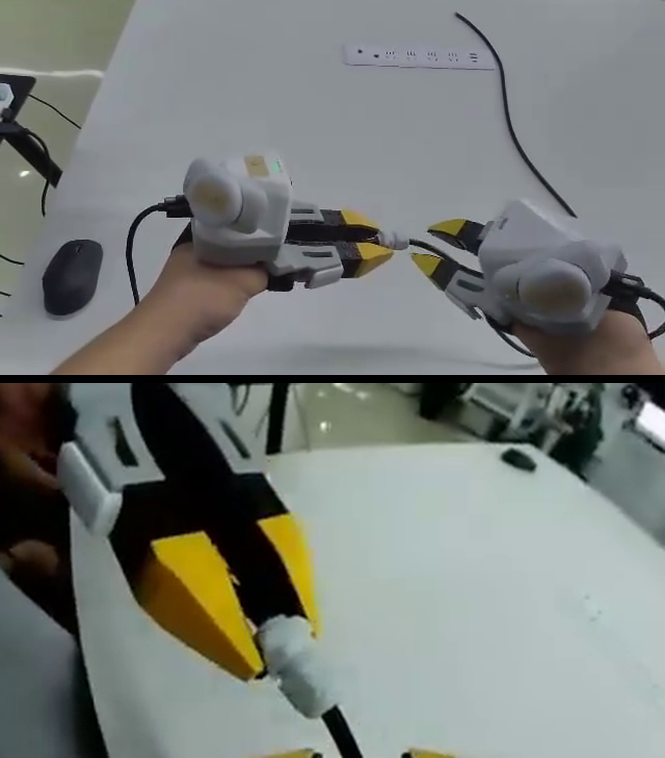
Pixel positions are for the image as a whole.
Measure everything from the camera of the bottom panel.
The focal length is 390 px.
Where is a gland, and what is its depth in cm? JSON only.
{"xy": [296, 668], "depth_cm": 11.0}
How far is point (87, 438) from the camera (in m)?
0.099
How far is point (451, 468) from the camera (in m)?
0.759
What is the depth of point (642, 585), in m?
0.604
